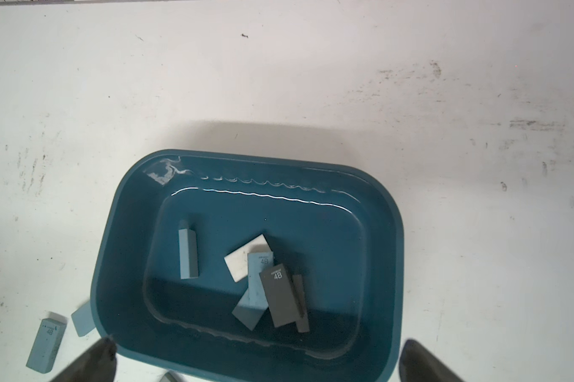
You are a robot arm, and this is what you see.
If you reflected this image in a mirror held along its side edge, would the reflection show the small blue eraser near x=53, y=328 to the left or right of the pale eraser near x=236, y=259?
right

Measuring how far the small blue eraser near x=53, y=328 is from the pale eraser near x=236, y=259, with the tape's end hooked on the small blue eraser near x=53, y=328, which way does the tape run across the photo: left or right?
right

